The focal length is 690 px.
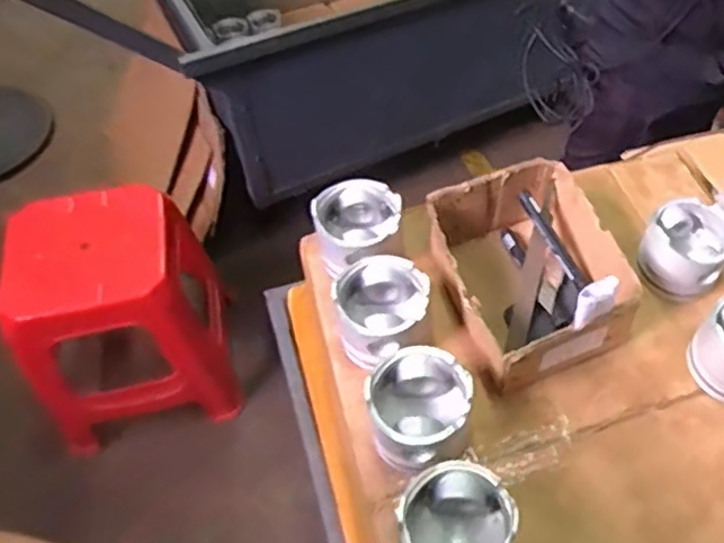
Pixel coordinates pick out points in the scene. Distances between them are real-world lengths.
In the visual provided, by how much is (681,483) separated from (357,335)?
0.333 m

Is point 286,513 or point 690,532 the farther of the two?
point 286,513

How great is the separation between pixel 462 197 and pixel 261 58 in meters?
0.916

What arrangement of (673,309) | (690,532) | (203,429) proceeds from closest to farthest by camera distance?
(690,532), (673,309), (203,429)

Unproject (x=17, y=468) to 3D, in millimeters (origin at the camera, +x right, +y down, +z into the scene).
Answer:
(-715, 408, 1665)

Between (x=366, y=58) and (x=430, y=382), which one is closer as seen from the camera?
(x=430, y=382)

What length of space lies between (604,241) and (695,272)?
10.7cm

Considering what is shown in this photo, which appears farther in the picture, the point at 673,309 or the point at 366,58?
the point at 366,58

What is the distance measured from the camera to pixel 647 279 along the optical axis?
2.418ft

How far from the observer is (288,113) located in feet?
5.272

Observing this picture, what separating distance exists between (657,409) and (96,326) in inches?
38.89

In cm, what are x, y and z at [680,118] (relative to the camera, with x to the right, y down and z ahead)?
(52.5, -25.1, 106.1)

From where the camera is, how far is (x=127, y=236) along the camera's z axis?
1.426m

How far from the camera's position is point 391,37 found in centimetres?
153.7

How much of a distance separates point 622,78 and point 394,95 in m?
0.682

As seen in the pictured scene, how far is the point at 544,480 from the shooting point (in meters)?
0.635

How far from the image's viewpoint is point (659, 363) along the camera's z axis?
27.57 inches

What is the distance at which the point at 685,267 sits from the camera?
695 mm

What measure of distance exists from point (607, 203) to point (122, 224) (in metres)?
0.953

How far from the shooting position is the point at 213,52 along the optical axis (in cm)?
139.4

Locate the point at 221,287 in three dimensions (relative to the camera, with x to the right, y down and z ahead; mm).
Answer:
(-337, 34, 1811)

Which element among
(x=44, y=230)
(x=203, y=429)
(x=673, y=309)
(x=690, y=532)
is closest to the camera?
(x=690, y=532)

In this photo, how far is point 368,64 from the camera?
1.567 metres
